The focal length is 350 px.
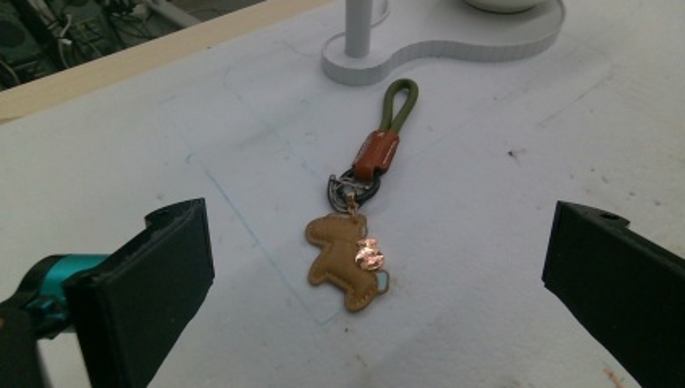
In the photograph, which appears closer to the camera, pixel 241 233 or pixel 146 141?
pixel 241 233

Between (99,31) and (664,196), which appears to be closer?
(664,196)

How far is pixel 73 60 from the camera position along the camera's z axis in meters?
1.28

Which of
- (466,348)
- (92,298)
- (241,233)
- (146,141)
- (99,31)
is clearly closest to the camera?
(92,298)

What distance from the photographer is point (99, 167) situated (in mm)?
235

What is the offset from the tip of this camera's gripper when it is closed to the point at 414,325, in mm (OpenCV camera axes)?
(26, 58, 61)

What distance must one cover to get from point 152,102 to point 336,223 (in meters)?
0.18

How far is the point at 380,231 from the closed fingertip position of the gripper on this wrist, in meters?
0.09

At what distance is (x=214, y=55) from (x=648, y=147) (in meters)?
0.35

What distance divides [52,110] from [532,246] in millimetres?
351

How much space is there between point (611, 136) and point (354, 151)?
18.7 cm

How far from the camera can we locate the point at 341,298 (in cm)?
18.3

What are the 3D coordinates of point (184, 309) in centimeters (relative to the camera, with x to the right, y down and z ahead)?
(-3.6, 2.6, 7.9)

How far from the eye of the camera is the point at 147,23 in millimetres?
1541

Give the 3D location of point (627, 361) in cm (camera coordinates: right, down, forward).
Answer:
(5.9, 3.4, 7.2)

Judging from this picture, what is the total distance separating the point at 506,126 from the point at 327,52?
0.501 ft

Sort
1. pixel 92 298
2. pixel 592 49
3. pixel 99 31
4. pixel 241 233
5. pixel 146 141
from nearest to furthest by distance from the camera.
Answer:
1. pixel 92 298
2. pixel 241 233
3. pixel 146 141
4. pixel 592 49
5. pixel 99 31

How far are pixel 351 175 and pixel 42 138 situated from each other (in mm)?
225

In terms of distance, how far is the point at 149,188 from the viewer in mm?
224

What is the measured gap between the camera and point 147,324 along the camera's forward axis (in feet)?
0.21

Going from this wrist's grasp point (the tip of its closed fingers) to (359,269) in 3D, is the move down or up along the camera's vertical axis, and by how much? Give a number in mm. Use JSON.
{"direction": "down", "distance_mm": 33}

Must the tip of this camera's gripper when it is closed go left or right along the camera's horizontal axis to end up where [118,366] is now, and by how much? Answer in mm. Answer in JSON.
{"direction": "left", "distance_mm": 47}

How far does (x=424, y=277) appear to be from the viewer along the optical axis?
19.0 centimetres

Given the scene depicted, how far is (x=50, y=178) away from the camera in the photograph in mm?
229

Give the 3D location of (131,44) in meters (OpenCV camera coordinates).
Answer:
(-0.870, -0.617, 1.433)

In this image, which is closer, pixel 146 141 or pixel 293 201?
pixel 293 201

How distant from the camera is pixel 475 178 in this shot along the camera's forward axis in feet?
0.75
